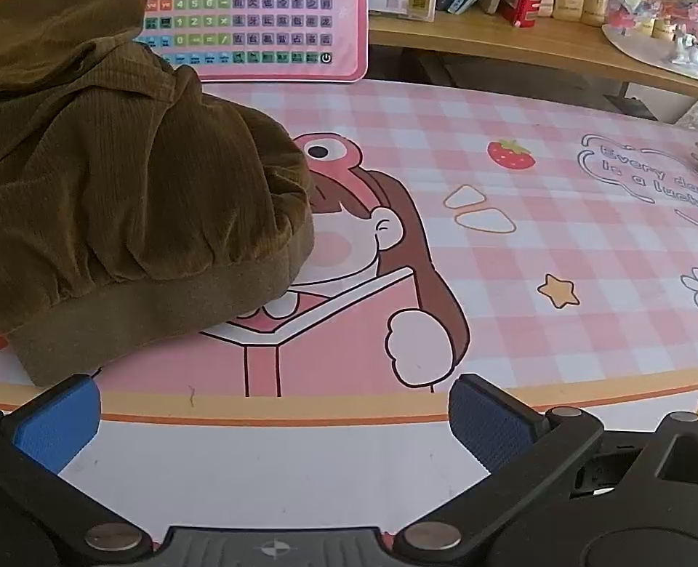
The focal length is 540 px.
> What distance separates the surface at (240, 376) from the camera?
22.8 centimeters.
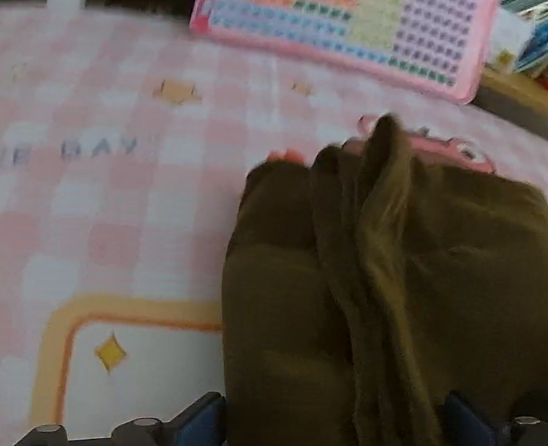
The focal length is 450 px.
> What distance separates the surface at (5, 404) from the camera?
13.5 centimeters.
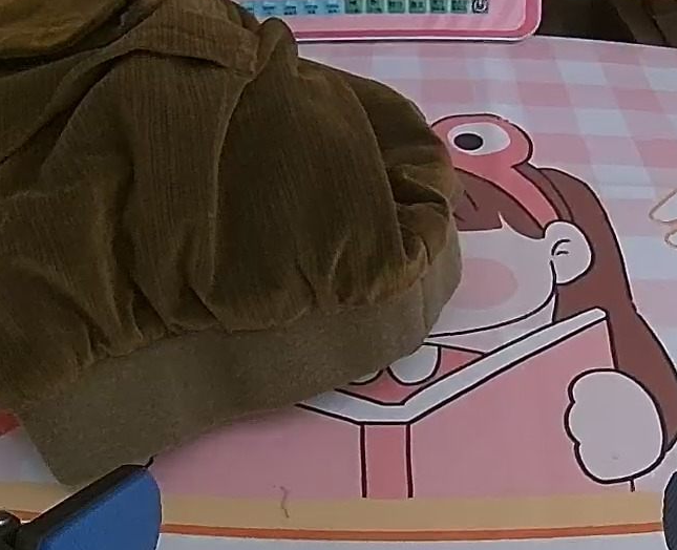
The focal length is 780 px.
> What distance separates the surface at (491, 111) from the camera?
37.4 centimeters.
